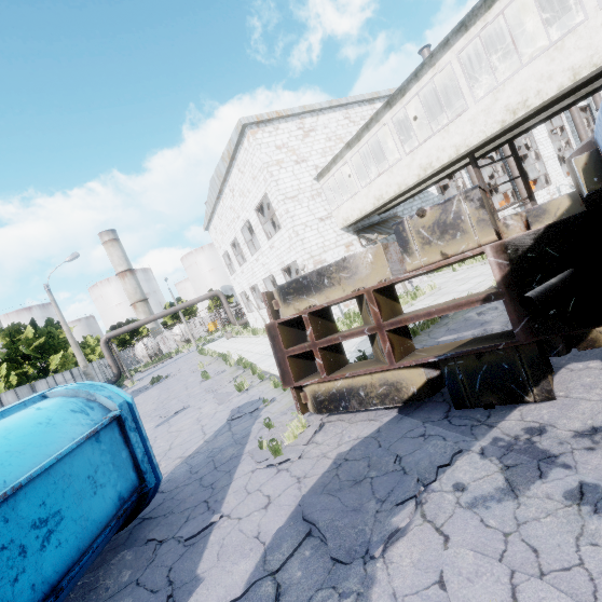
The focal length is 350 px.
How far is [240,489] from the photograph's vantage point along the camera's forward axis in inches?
236

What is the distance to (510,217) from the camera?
14.9 feet

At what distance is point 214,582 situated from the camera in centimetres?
414

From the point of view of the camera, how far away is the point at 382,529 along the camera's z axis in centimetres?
376

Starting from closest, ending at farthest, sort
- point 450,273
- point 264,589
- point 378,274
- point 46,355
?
point 264,589
point 378,274
point 450,273
point 46,355

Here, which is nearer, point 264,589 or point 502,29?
point 264,589

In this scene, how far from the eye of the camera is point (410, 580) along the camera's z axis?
3097 mm

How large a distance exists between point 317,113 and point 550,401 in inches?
739

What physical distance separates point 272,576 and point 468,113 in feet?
38.9

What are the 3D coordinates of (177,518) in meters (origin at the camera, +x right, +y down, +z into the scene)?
(-2.04, 3.61, 5.95)

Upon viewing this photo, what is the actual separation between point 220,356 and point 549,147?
30.2 meters

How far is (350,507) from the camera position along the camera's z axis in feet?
14.1

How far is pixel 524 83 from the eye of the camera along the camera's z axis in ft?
27.7

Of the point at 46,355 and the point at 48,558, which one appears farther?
the point at 46,355

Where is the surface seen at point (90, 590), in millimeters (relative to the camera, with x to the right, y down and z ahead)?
(-2930, 4034, 5066)

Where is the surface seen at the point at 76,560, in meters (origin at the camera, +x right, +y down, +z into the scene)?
(-2.85, 3.29, 4.61)

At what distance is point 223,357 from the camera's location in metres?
21.8

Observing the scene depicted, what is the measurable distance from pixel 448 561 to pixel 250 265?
24775 millimetres

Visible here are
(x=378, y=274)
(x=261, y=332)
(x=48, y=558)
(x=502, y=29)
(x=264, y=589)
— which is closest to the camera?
(x=264, y=589)

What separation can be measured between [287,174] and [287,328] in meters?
12.8

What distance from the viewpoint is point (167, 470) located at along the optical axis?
8.27m

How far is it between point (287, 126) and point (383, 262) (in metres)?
15.1

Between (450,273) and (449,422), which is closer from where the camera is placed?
(449,422)
